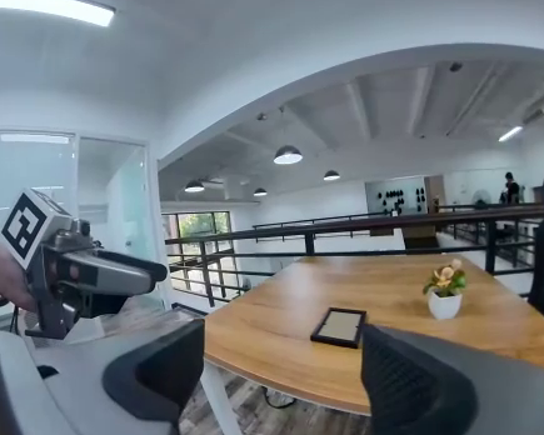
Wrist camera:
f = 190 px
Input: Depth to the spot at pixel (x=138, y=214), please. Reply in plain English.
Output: The distance from the camera to the spot at pixel (x=138, y=214) is 2.5 m.
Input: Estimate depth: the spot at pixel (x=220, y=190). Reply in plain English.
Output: Looking through the camera, the spot at pixel (x=220, y=190) is about 6.2 m away.
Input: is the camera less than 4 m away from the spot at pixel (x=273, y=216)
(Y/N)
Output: N.
